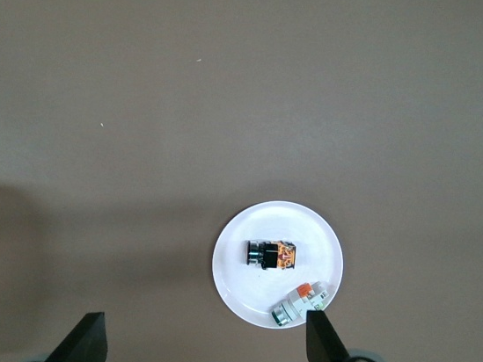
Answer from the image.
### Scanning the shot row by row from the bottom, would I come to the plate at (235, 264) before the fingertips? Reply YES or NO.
NO

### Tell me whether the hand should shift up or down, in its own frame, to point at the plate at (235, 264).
down

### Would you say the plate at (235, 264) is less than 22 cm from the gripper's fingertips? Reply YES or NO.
NO

